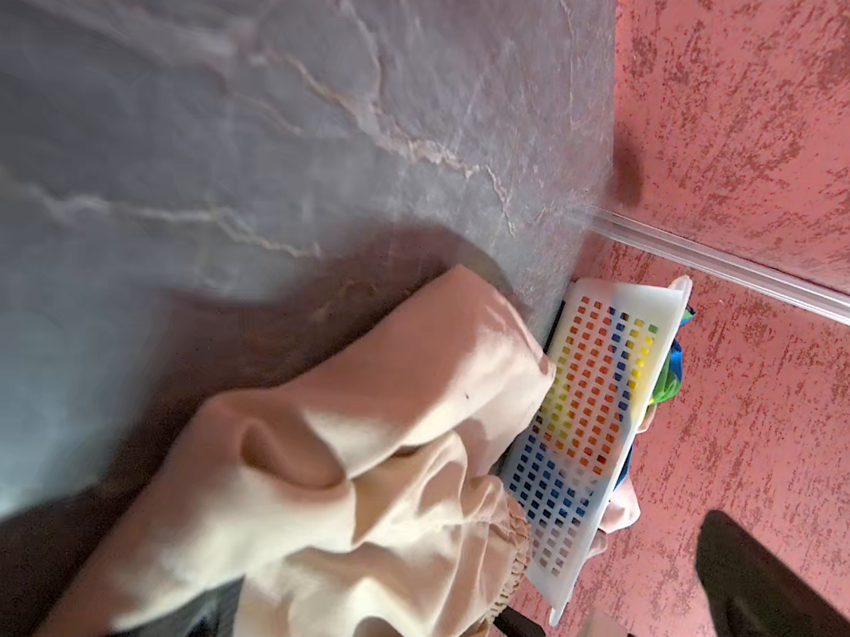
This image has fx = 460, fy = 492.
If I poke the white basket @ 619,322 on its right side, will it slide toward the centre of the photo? yes
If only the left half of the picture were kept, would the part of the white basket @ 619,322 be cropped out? yes
